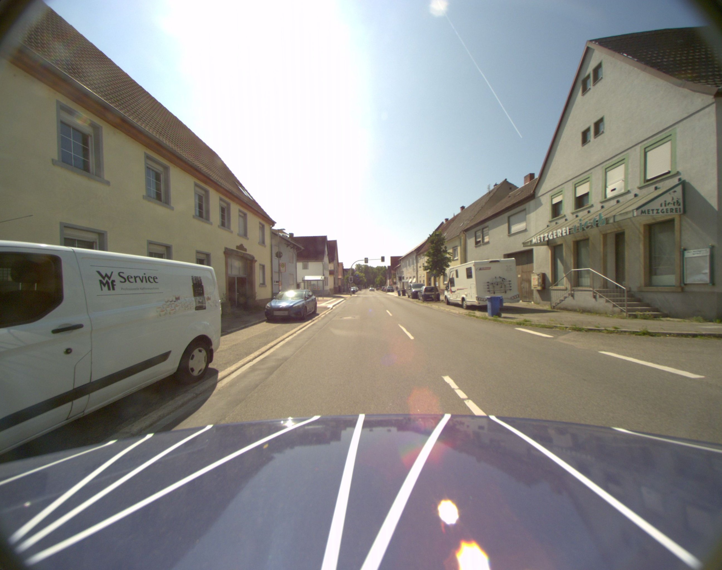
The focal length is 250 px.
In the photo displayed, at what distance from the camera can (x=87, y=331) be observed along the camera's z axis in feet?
8.26

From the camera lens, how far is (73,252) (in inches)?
266

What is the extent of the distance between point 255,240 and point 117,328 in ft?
50.3

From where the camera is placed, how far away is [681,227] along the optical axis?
27.8ft

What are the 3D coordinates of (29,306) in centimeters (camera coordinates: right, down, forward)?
(-325, 18, 247)

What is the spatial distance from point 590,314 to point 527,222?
8.59 metres

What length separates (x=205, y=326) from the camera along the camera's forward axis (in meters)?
4.43

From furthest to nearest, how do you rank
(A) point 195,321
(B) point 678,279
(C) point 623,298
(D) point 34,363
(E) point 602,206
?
(E) point 602,206 → (C) point 623,298 → (B) point 678,279 → (A) point 195,321 → (D) point 34,363

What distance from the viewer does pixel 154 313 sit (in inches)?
131

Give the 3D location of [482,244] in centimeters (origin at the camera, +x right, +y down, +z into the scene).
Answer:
(1098, -397, 2310)

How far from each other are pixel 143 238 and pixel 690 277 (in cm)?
1806

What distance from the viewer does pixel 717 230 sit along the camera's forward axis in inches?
299

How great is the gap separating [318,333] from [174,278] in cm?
604

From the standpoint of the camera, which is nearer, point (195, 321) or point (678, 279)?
point (195, 321)

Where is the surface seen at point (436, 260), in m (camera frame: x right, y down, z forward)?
(6.35, -2.39, 21.87)

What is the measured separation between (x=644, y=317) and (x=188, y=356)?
44.8 feet

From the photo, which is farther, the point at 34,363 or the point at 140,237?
the point at 140,237

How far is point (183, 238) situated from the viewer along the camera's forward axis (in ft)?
34.0

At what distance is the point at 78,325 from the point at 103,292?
0.42 metres

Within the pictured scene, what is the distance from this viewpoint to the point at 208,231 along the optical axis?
12.0 metres

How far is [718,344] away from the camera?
20.2 feet

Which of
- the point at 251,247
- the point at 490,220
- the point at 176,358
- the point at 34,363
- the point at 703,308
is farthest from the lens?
the point at 490,220
